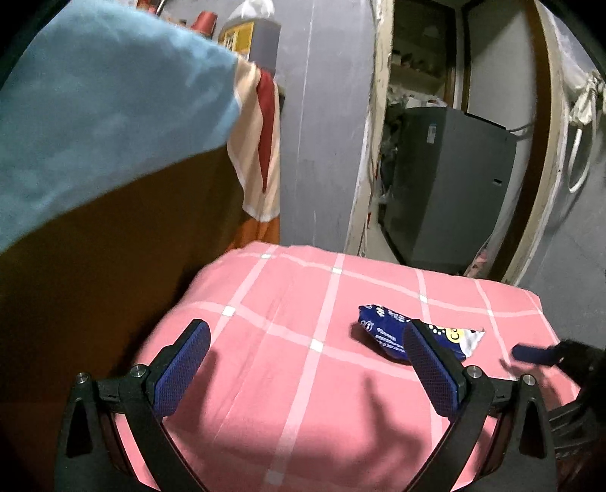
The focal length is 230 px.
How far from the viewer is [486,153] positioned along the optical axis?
0.747m

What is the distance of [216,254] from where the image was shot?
29.1cm

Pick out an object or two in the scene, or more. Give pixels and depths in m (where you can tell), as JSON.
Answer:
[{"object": "light blue cloth", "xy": [95, 106]}, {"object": "grey appliance", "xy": [447, 182], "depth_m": 0.843}, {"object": "striped towel", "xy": [258, 151], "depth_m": 0.342}, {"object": "wrapper", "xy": [383, 333], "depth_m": 0.165}]

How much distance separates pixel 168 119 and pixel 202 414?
0.623ft

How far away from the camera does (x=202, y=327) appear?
0.330 ft

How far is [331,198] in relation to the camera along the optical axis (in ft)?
1.974

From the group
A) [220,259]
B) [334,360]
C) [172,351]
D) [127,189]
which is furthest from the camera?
[220,259]

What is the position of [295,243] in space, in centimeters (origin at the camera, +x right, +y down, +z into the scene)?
(-2.5, -3.4, 67.9)

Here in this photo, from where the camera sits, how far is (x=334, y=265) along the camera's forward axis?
0.863ft

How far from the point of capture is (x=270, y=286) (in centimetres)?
20.6

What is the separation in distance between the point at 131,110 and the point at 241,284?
166 mm

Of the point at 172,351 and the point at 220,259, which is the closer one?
the point at 172,351

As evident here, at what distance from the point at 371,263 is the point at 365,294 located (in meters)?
0.068

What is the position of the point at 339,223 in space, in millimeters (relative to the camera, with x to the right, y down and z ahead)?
(99, -88, 640)

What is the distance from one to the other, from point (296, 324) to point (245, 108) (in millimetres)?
266

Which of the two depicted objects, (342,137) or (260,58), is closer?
(260,58)

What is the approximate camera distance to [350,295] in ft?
0.724

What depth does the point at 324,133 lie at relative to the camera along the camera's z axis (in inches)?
20.08
